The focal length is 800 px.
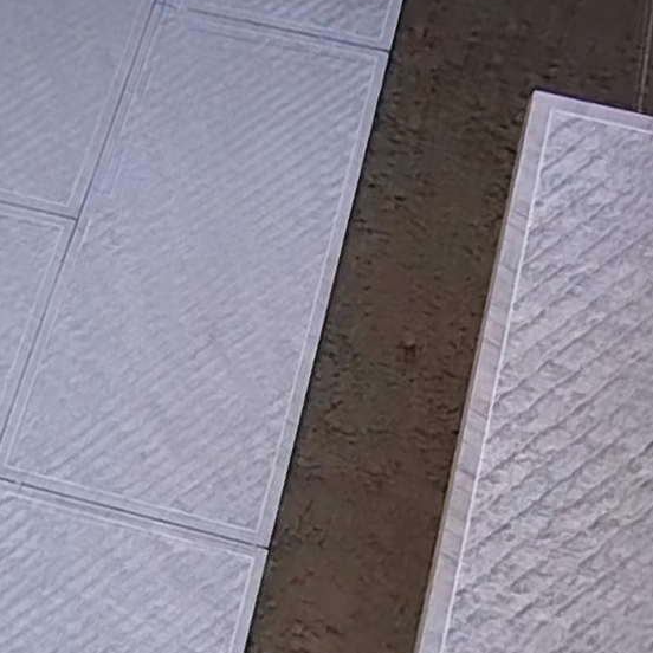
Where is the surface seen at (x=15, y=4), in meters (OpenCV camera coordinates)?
(-0.393, -0.408, 0.983)

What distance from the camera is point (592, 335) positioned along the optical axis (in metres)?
0.524

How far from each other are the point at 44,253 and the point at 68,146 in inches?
5.41

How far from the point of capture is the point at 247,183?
0.935 meters

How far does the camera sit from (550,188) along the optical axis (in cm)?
54.0

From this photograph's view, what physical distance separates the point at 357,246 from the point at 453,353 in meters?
0.162

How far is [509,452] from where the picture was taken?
0.507m

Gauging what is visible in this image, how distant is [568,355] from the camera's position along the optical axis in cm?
52.1

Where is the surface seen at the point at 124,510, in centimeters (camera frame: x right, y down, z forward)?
(-20.7, 18.7, 81.3)

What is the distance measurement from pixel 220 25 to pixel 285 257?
1.051 ft

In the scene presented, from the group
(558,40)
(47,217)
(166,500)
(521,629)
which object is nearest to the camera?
(521,629)

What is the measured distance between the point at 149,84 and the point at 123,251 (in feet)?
0.715

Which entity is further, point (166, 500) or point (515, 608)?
point (166, 500)

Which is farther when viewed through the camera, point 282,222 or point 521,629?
point 282,222

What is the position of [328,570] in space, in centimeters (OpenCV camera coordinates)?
(0.1, 24.7, 82.0)

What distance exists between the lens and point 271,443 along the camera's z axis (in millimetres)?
836

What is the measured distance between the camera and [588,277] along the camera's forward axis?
0.530m

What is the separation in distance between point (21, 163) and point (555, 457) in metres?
0.702

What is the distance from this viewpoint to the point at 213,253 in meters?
0.904

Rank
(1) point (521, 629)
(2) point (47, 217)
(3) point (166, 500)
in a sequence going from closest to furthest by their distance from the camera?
(1) point (521, 629) → (3) point (166, 500) → (2) point (47, 217)

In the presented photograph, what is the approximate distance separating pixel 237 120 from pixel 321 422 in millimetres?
380

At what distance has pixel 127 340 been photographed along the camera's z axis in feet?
2.844

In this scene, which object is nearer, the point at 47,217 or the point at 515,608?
the point at 515,608
